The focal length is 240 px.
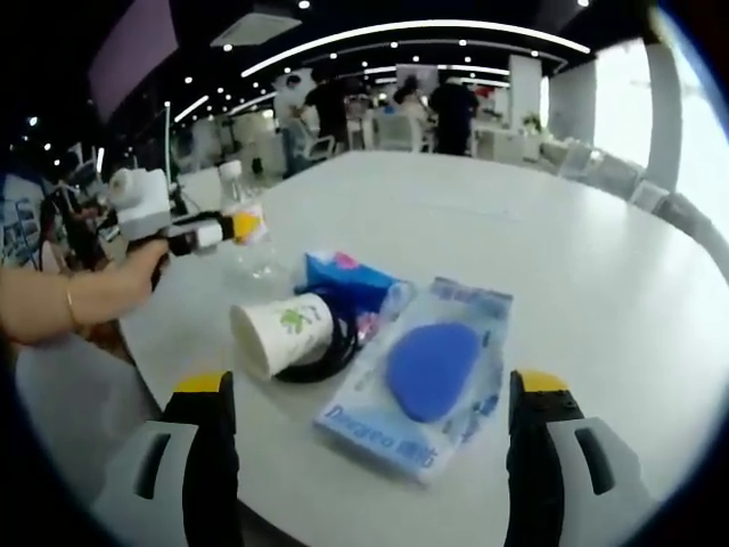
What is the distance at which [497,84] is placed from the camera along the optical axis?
3694 mm

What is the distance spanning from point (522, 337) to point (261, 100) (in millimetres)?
5895

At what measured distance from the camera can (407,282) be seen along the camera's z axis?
308 millimetres

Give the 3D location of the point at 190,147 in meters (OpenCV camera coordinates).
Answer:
(-3.805, -2.589, 3.621)

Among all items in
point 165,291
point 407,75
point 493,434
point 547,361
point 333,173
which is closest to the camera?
point 493,434

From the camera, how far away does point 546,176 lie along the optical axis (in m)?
0.74

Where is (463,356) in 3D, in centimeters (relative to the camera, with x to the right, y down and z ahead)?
(8.7, 8.1, 20.1)

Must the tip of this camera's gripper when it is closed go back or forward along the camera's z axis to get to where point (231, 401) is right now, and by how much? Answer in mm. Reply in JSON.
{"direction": "back", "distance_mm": 47}

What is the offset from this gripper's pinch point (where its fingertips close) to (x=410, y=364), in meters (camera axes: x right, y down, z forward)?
(0.026, 0.029, 0.073)

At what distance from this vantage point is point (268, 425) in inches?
6.69

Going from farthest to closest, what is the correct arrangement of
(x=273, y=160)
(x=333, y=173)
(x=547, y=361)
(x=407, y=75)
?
1. (x=273, y=160)
2. (x=407, y=75)
3. (x=333, y=173)
4. (x=547, y=361)

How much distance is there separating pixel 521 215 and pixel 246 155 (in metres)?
5.56

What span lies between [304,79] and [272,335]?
13.283 ft

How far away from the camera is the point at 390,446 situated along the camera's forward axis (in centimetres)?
13.4

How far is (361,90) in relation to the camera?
7.945ft

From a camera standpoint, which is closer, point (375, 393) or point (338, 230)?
point (375, 393)

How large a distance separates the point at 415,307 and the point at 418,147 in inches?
95.12

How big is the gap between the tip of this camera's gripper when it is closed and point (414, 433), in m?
0.07

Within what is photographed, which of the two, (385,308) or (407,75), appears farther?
(407,75)

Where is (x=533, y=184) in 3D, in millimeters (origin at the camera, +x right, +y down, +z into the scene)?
(552, -285, 639)

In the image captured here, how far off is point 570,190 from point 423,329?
83.8 cm

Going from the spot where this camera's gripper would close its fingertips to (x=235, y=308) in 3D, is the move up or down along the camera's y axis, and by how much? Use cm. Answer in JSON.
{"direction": "up", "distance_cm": 2.1}

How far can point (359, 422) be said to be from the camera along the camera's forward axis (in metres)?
0.15

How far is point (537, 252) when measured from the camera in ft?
1.11

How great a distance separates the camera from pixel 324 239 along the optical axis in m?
0.42

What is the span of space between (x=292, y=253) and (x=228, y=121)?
5.63m
